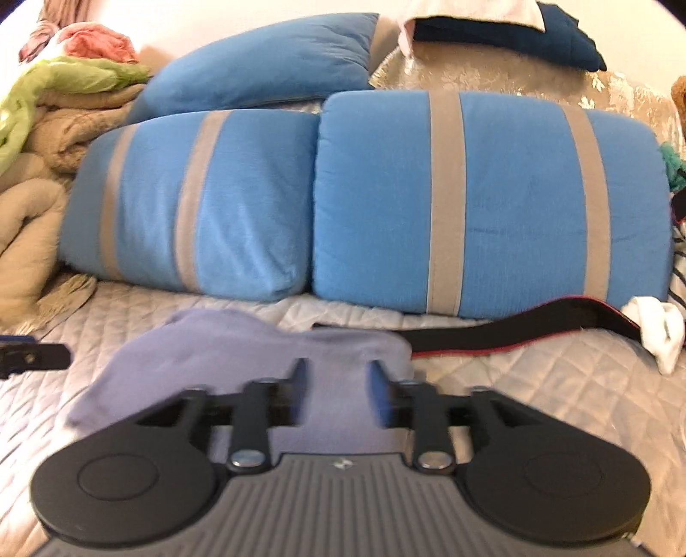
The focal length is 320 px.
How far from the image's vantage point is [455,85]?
443mm

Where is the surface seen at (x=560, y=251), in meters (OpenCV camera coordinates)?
(0.283, -0.052, 0.338)

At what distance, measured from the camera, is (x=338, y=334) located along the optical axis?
0.979 ft

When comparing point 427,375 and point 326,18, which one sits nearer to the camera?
point 427,375

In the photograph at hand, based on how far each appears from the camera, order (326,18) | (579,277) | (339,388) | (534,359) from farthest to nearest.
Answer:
(326,18) → (579,277) → (534,359) → (339,388)

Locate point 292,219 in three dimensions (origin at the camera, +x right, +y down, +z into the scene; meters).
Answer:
(-0.070, -0.105, 0.451)

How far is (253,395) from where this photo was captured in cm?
9.2

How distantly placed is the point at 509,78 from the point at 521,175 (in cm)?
24.1

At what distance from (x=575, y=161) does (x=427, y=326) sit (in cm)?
31.3

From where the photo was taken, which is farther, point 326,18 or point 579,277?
point 326,18

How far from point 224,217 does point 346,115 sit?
0.24 metres

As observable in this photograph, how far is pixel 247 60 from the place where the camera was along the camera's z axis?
1.595 ft

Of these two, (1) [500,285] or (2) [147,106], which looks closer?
(1) [500,285]

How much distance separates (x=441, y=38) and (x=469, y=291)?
1.425 ft

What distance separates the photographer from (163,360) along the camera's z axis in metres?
0.28

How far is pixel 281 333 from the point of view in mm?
316

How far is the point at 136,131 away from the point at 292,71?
12.95 inches

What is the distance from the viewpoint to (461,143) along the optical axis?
1.198ft

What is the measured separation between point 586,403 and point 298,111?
582 millimetres

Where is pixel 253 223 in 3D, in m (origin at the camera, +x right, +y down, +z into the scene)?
(-0.126, -0.100, 0.444)

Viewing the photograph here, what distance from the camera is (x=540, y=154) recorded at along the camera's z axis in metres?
0.33

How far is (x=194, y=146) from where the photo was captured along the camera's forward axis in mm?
459

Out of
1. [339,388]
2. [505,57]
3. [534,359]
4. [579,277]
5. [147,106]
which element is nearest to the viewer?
[339,388]
